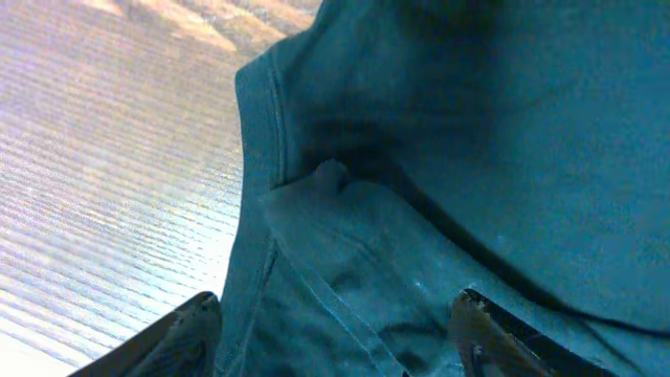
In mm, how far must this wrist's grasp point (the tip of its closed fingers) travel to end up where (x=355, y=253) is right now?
67

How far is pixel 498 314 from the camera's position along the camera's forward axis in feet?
0.251

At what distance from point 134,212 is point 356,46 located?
0.454 feet

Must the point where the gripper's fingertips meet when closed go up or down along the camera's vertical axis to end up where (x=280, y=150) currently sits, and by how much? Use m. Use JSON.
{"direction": "up", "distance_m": 0.053}

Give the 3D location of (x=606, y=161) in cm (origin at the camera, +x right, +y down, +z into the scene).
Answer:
(13.3, -1.4, 16.6)

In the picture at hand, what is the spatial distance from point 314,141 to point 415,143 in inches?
1.94

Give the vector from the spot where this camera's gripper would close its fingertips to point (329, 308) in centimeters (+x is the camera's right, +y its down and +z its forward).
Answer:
(-0.3, 2.3, 6.7)

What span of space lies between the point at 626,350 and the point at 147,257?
0.814ft

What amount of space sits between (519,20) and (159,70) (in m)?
0.181

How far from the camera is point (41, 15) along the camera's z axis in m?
0.169

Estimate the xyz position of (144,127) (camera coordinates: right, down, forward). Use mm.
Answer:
(-97, -31, 170)

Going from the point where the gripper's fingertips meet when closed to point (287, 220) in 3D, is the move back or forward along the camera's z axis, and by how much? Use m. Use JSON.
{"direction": "forward", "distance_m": 0.065}

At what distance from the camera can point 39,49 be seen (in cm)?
17.0

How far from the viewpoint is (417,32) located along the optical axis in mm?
165

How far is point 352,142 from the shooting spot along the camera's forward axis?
166 millimetres

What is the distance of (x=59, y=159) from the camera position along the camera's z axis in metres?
0.171

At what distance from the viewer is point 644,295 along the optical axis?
170mm

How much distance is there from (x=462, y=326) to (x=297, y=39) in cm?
14.3

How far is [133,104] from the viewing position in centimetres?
17.0

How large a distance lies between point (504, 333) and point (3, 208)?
231 millimetres

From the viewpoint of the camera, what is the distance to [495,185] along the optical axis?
0.168 meters

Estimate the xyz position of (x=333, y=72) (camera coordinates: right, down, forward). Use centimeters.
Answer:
(-0.2, -5.6, 16.3)
